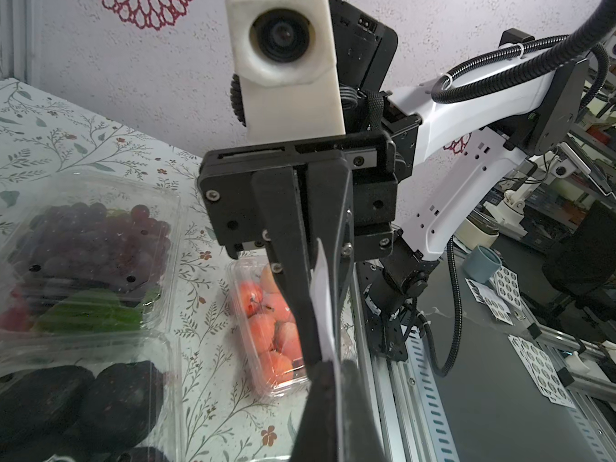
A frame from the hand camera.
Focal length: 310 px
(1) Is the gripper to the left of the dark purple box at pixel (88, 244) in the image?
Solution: nope
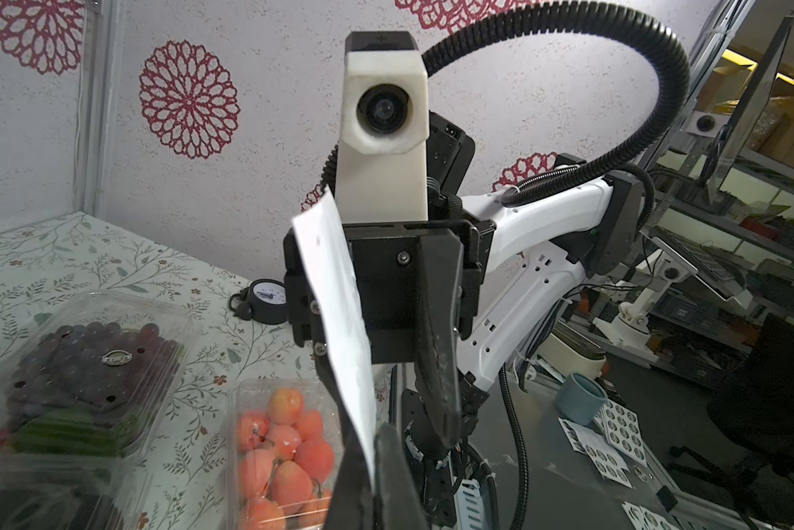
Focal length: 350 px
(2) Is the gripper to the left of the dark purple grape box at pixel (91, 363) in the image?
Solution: nope
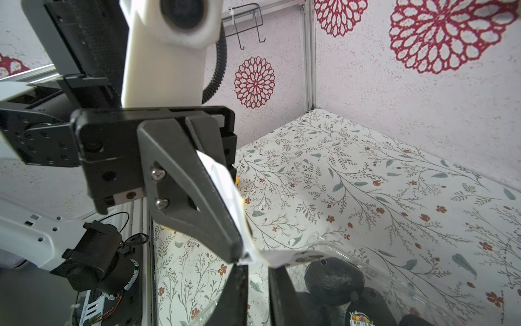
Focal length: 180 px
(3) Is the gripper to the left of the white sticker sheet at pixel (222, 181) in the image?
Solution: nope
